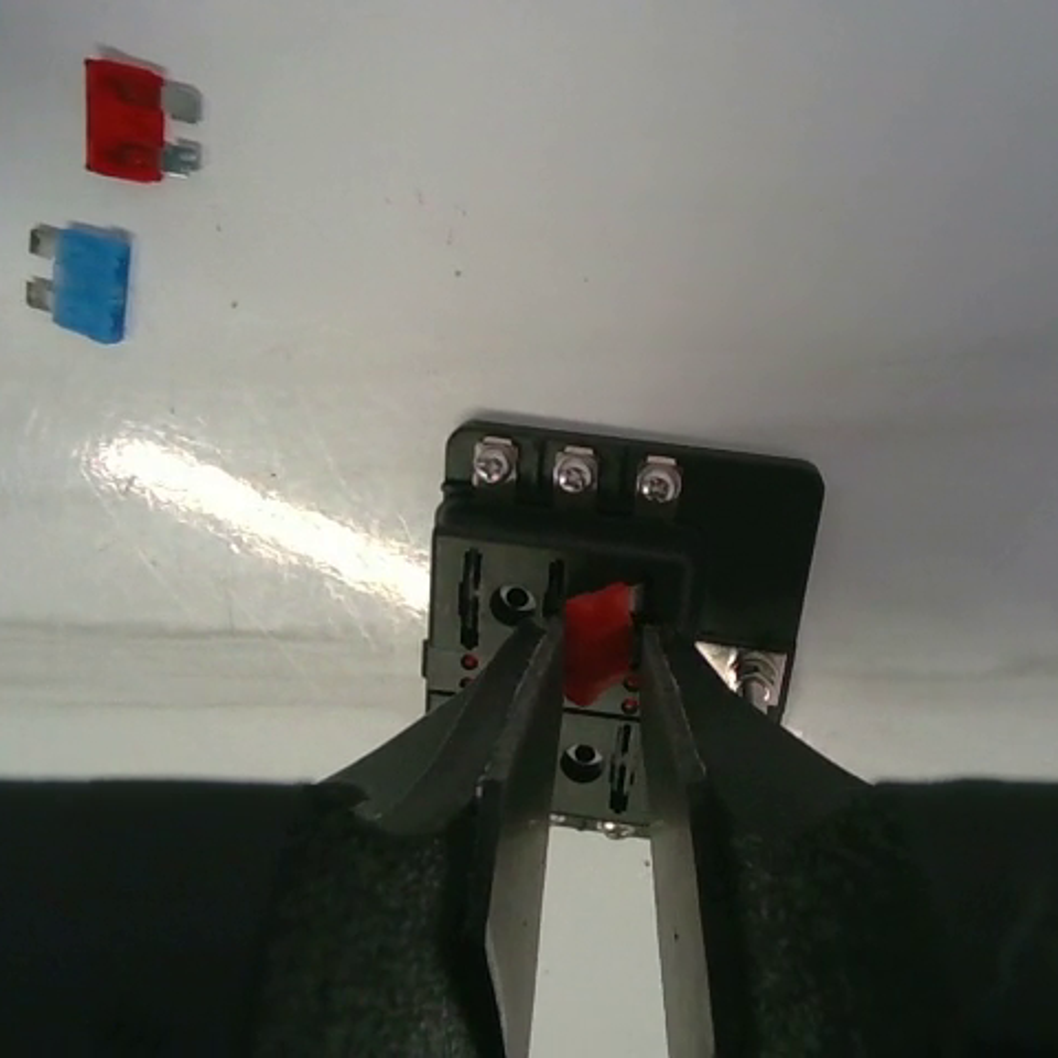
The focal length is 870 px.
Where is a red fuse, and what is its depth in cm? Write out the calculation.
Location: (133, 98)
Edges: (143, 67), (143, 181)
Size in the image = 181 - 67 = 114 px
Physical size: about 1.9 cm
Distance = focal length * physical size / size in the image = 870 * 1.9 / 114 = 14.5 cm
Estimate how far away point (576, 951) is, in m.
0.20
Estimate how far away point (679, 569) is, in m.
0.15
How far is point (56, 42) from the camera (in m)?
0.15
